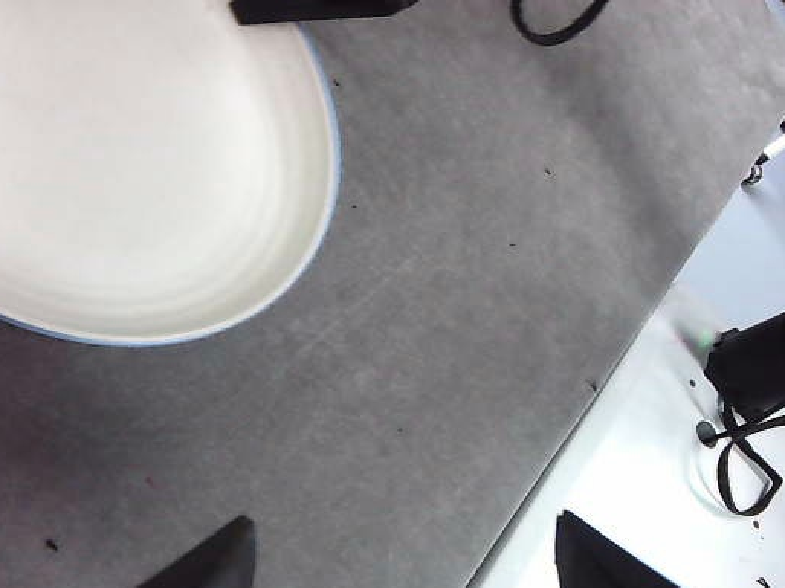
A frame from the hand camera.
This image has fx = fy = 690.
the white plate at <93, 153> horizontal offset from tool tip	left: 135mm
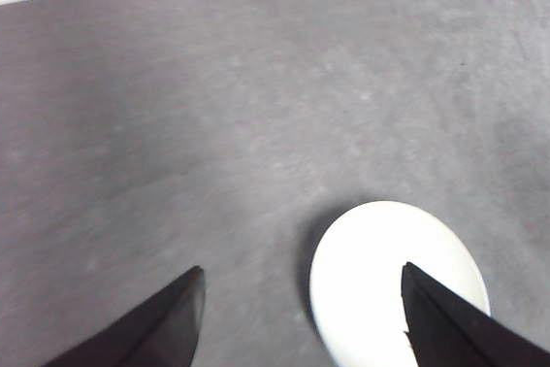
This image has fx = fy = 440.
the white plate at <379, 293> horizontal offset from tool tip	right: 80mm
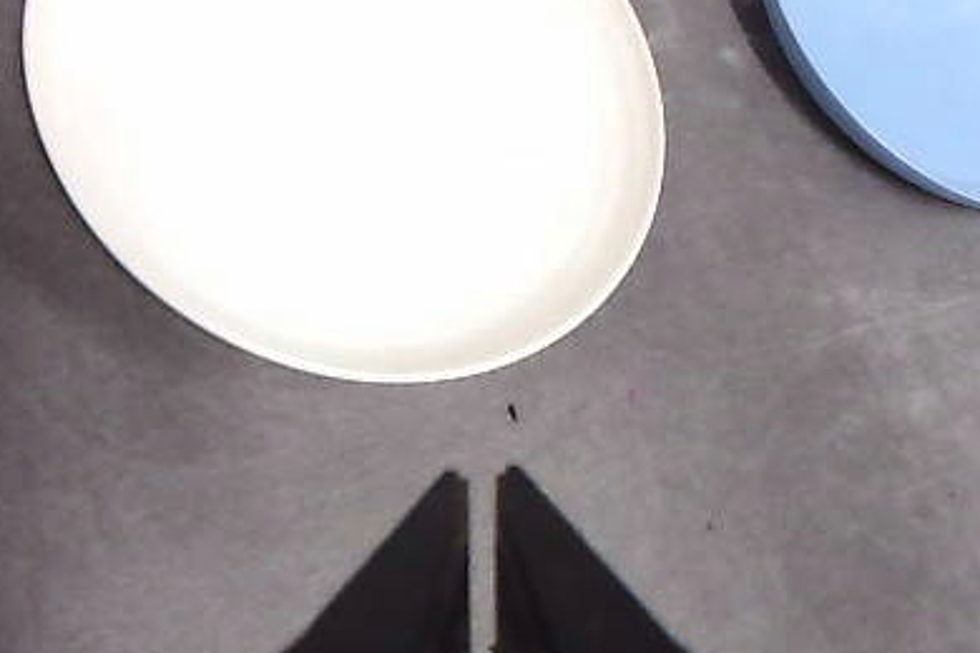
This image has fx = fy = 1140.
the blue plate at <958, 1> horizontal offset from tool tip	right: 206mm
